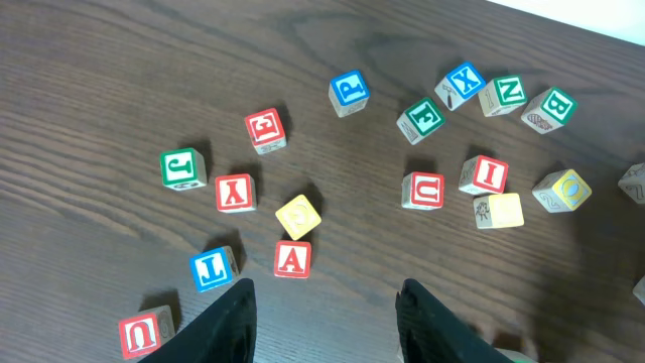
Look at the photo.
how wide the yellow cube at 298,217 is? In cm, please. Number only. 3.0
